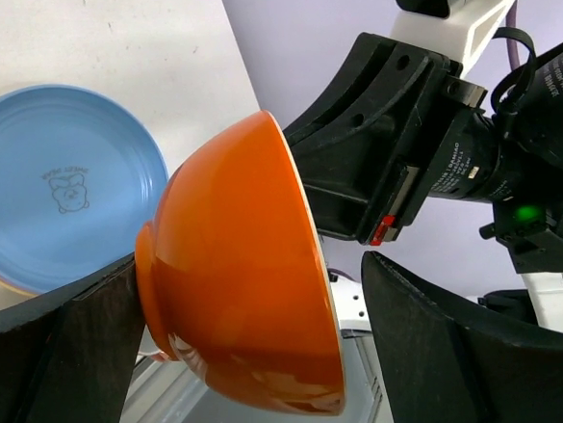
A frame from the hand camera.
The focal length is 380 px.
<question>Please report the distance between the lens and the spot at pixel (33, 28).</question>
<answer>About 0.380 m</answer>
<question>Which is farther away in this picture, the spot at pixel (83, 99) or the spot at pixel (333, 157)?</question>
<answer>The spot at pixel (83, 99)</answer>
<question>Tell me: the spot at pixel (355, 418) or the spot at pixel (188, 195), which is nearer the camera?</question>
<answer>The spot at pixel (188, 195)</answer>
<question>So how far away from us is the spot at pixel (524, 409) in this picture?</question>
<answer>About 0.058 m</answer>
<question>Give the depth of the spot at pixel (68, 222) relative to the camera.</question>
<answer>About 0.364 m</answer>
